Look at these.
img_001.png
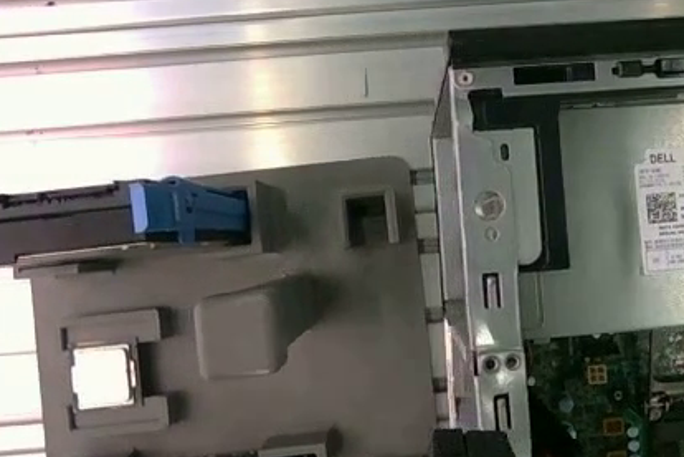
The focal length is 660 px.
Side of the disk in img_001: left.
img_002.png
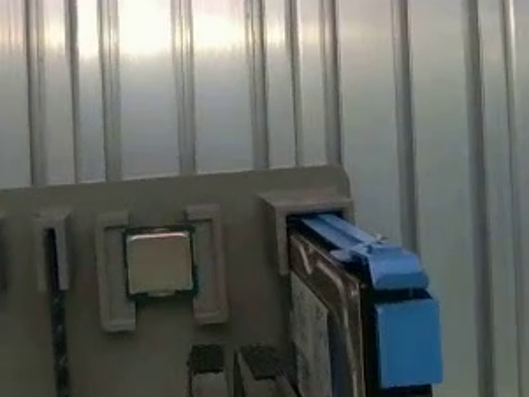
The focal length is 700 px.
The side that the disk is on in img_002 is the right.
